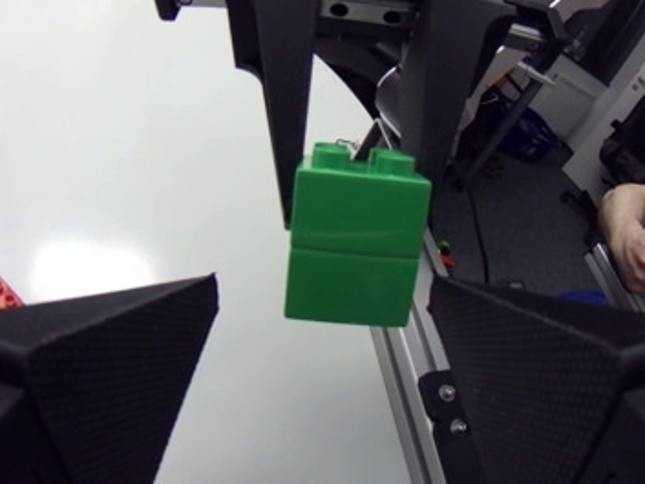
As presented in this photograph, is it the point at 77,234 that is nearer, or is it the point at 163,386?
the point at 163,386

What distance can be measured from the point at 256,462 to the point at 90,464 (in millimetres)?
225

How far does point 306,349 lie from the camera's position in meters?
0.321

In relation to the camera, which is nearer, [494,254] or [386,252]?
[386,252]

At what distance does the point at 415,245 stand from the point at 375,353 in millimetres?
267

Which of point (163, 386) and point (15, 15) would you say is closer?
point (163, 386)

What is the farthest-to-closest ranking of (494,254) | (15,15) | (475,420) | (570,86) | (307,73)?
(570,86)
(494,254)
(15,15)
(307,73)
(475,420)

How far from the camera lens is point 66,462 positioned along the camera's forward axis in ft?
0.158

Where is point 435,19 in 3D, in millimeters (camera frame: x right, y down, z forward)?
(34, -65, 107)

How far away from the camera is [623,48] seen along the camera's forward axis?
232.8 centimetres

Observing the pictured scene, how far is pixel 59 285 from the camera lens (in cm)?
26.0

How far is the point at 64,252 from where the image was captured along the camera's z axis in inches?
10.90

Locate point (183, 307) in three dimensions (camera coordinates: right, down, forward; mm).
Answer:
(-33, 16, 95)

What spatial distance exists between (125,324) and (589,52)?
3.453m

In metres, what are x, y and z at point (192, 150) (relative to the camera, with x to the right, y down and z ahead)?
(-0.133, -0.091, 0.404)

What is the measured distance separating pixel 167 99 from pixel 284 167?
39.9cm

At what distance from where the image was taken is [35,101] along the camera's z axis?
0.343 metres

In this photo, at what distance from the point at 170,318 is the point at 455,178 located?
1.986m

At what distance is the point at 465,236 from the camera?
169.8 cm

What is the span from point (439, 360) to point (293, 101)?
0.268 metres

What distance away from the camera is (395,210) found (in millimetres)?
93

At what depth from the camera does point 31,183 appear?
29.4cm

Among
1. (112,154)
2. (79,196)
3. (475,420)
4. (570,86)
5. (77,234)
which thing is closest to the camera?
(475,420)
